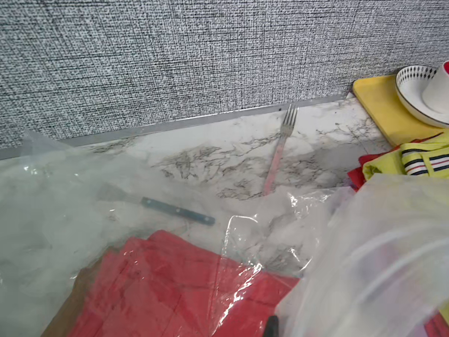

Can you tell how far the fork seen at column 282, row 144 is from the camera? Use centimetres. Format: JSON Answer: {"value_cm": 46.8}
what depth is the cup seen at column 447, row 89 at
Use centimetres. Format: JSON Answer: {"value_cm": 46.2}
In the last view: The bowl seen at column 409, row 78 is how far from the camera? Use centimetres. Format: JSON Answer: {"value_cm": 54.9}
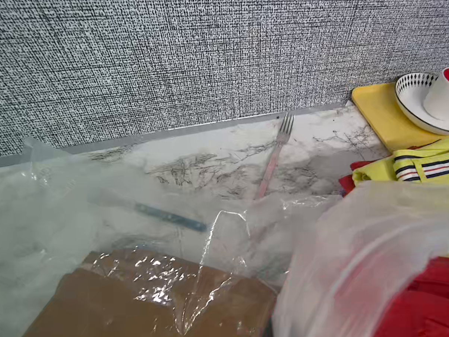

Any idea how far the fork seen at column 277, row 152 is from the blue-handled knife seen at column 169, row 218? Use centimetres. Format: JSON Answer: {"value_cm": 22.0}
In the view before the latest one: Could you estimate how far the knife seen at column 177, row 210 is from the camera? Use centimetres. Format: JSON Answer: {"value_cm": 40.0}
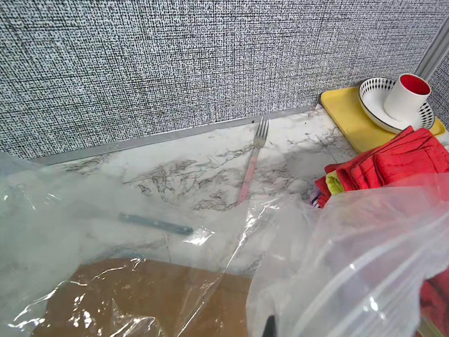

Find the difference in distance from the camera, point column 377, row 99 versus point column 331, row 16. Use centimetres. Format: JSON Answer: {"value_cm": 11.1}
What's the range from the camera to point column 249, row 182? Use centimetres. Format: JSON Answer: {"value_cm": 46.7}
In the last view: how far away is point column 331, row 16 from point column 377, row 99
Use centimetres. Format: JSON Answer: {"value_cm": 24.8}
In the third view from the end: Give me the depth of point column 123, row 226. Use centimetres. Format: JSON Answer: {"value_cm": 38.8}
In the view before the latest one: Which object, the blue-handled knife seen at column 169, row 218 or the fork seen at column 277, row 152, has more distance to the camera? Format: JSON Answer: {"value": "fork"}
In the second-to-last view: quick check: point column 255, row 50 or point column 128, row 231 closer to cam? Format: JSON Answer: {"value": "point column 128, row 231"}
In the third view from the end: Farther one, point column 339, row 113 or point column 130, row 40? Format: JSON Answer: {"value": "point column 339, row 113"}
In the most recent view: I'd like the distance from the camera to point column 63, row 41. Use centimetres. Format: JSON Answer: {"value_cm": 42.1}
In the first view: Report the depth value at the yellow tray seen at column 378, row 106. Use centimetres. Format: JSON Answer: {"value_cm": 51.9}
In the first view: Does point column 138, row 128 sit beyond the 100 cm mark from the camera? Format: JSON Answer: {"value": false}
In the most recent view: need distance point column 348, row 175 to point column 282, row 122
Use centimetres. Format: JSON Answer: {"value_cm": 28.3}
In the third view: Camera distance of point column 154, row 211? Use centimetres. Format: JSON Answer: {"value_cm": 43.2}
